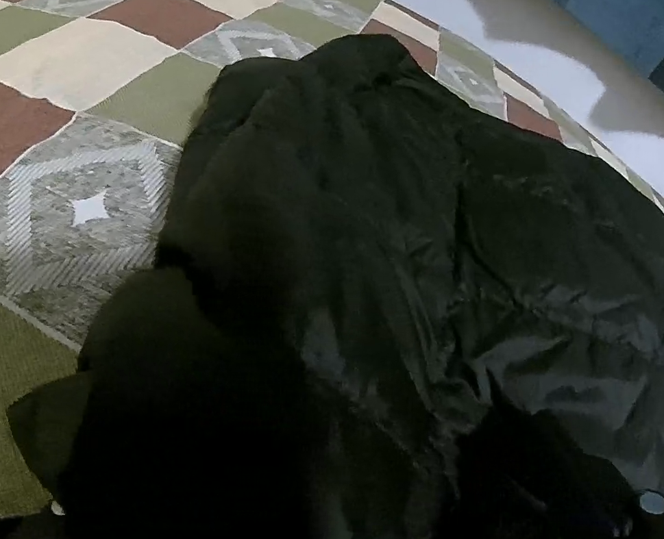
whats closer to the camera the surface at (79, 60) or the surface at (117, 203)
the surface at (117, 203)

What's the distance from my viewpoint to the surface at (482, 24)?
about 25.2 in

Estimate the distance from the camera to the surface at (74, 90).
about 7.3 in

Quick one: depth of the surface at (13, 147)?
about 5.8 in

